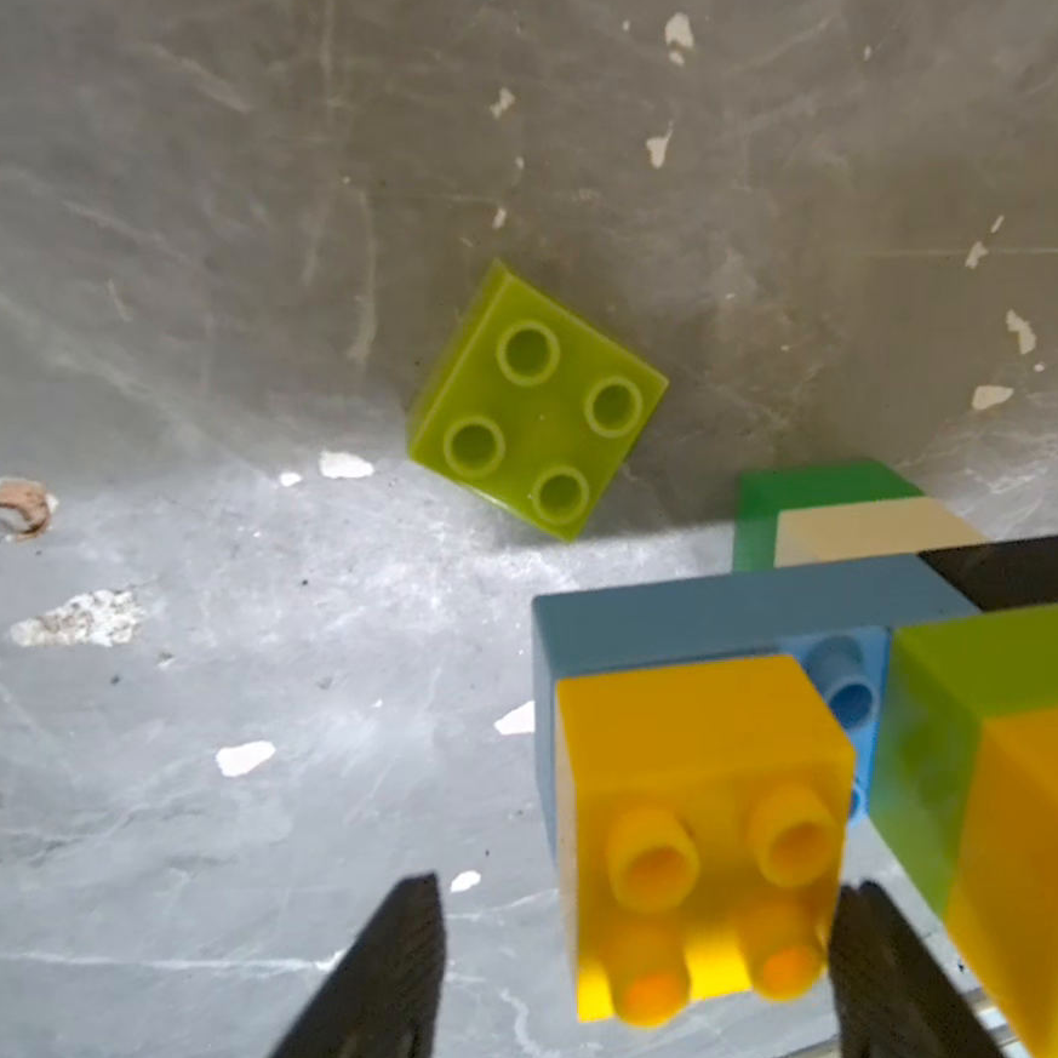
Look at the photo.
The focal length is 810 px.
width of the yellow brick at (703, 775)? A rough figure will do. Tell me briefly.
Somewhere near 32 mm.
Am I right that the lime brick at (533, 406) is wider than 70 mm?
No.
